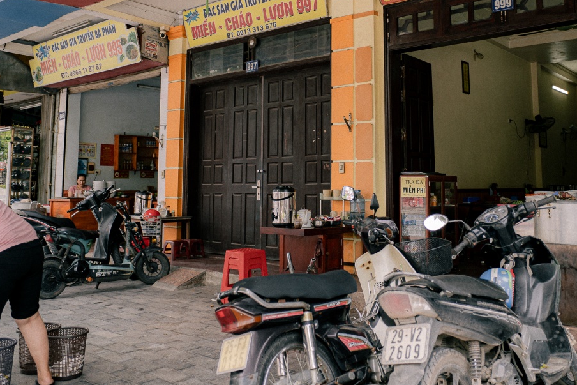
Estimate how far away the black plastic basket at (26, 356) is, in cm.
386.1
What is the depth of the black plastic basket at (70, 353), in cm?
371.5
